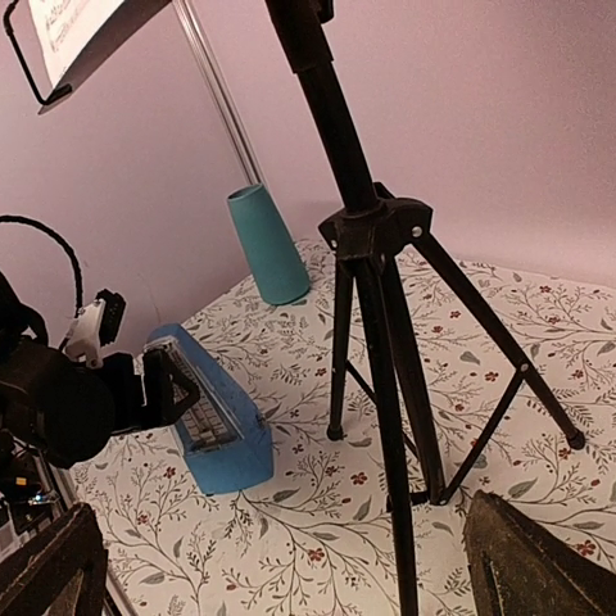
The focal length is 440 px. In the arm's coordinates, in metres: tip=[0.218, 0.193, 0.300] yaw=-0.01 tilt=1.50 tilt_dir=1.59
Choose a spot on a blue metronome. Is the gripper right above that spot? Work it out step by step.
Blue metronome: pixel (234, 449)
Where the gripper would land: below the picture
Offset right in the picture ≈ -0.140 m
Offset up in the picture ≈ 0.261 m
Picture right, in the arm's axes = (cos(yaw), sin(yaw)) = (cos(-0.01), sin(-0.01)) = (1.000, -0.010)
Picture up, in the arm's axes = (-sin(yaw), cos(yaw)) = (0.010, 1.000)
Move = offset right · picture right + offset up · picture up = -0.140 · (1.000, -0.010) + 0.261 · (0.010, 1.000) = (-0.137, 0.262) m
New position = tip + move = (0.218, 0.193) + (-0.137, 0.262) = (0.081, 0.455) m
Length of the move = √((-0.137)² + 0.262²) = 0.296 m
Lined up (within 0.02 m)? 0.296 ≥ 0.02, so no
